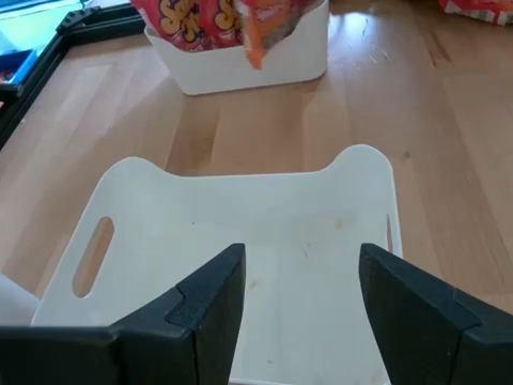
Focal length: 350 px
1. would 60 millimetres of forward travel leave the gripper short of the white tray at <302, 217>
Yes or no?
Yes.
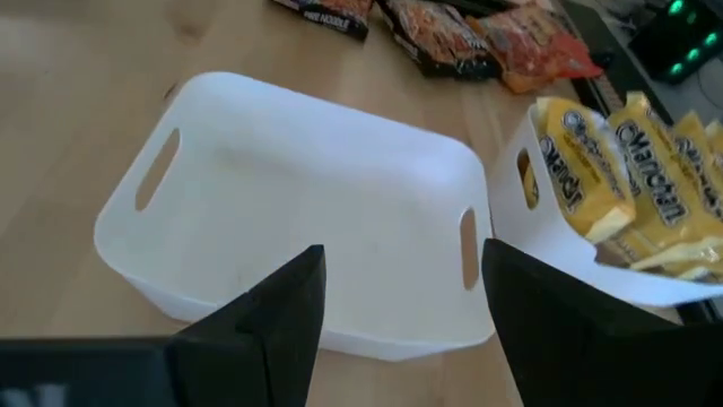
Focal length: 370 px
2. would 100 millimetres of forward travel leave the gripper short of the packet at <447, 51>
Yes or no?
Yes.
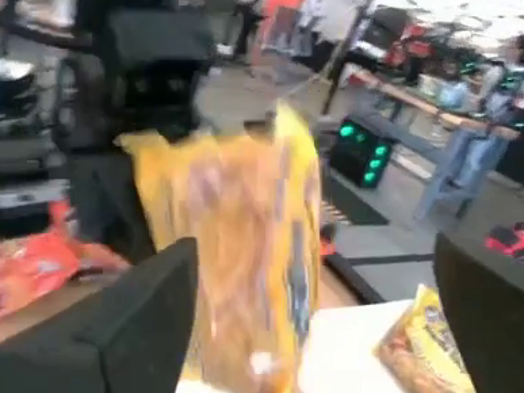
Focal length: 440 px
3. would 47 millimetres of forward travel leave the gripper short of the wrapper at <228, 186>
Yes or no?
Yes.
